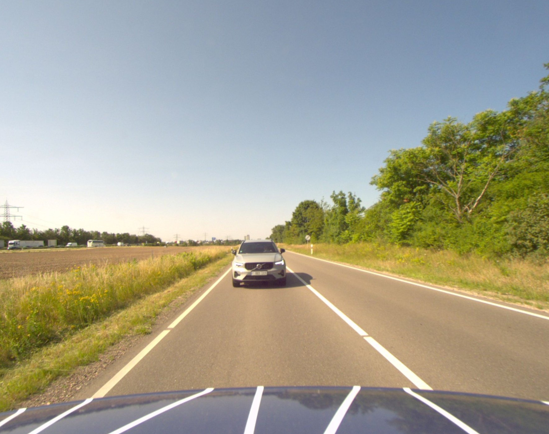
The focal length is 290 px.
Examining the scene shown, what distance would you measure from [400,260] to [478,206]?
4.73 m

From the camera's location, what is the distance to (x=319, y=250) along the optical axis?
28.4m

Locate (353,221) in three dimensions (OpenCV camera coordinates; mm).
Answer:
(7968, 598, 29781)

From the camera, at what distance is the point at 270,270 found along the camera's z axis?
31.3ft

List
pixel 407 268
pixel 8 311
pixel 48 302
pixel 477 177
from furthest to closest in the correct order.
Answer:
1. pixel 477 177
2. pixel 407 268
3. pixel 48 302
4. pixel 8 311

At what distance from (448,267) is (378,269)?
3427 mm

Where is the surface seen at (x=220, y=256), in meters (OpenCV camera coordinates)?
(-5.88, 4.35, 30.52)

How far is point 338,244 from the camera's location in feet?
107

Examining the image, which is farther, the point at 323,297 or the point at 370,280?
the point at 370,280

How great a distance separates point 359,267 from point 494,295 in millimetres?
9142

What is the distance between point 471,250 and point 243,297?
33.6 feet

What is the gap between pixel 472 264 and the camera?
1193 centimetres

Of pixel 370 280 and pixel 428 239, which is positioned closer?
pixel 370 280

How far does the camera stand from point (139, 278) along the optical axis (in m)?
9.56

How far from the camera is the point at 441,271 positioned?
12425 millimetres

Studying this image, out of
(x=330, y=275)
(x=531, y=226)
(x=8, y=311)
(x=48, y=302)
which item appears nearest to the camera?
(x=8, y=311)

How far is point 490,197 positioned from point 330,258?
38.9ft

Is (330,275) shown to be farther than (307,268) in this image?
No

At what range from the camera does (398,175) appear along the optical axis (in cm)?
1960

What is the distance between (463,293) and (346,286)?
3.35 metres

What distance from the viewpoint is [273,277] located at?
954 centimetres

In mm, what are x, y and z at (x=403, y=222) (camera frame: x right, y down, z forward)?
(8255, 411, 18790)

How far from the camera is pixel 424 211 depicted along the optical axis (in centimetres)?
1722
